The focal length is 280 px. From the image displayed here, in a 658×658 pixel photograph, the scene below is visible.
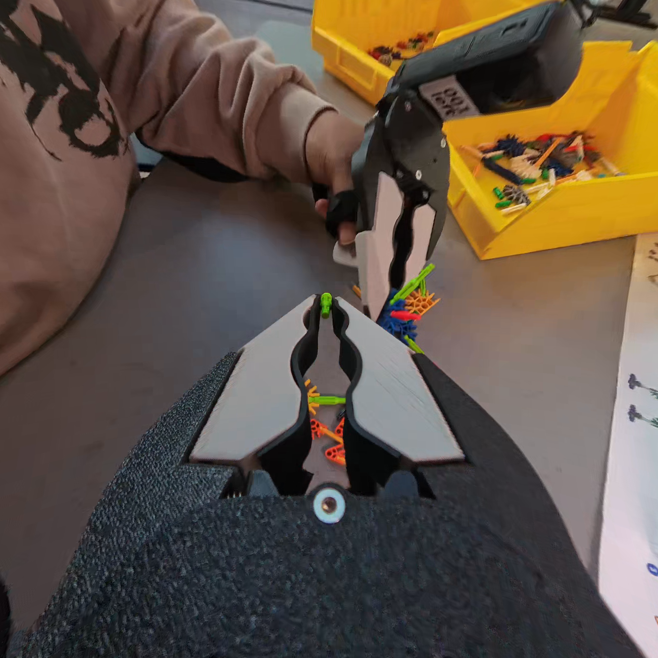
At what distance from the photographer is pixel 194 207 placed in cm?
30.0

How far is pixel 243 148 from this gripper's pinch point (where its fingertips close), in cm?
24.3

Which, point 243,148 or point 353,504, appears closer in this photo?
point 353,504

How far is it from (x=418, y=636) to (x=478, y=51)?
0.231 metres

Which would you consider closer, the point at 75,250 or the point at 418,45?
the point at 75,250

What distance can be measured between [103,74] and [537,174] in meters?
0.492

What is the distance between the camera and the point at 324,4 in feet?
1.267

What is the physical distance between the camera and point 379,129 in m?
0.179

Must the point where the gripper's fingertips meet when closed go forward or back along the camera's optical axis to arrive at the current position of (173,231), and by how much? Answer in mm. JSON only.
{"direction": "forward", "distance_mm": 132}

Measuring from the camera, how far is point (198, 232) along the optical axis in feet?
0.939

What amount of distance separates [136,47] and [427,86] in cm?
27.4

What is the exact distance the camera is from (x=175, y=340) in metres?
0.235

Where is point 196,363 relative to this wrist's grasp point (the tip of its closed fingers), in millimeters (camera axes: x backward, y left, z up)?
(-75, 109, -43)

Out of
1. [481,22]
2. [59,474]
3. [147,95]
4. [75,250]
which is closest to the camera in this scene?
[59,474]

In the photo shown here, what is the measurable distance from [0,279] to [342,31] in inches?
21.36

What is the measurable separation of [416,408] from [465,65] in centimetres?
19.4

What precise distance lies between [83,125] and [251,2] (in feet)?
9.856

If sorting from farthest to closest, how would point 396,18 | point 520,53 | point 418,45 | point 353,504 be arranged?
point 418,45
point 396,18
point 520,53
point 353,504

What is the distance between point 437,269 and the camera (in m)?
0.289

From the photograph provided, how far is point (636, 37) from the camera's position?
7.912ft

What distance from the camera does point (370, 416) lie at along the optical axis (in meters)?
0.074

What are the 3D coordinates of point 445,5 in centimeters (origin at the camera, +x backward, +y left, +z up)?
(-48.6, -20.5, 56.9)

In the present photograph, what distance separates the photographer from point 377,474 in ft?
0.236

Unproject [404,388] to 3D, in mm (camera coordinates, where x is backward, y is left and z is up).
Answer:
(-83, -23, -18)

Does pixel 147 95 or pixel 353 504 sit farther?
pixel 147 95

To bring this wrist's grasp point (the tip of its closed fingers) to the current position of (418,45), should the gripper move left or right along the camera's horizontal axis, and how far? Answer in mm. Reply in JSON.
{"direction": "right", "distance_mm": 161}

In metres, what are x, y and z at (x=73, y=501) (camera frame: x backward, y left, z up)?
(-0.183, 0.169, -0.114)
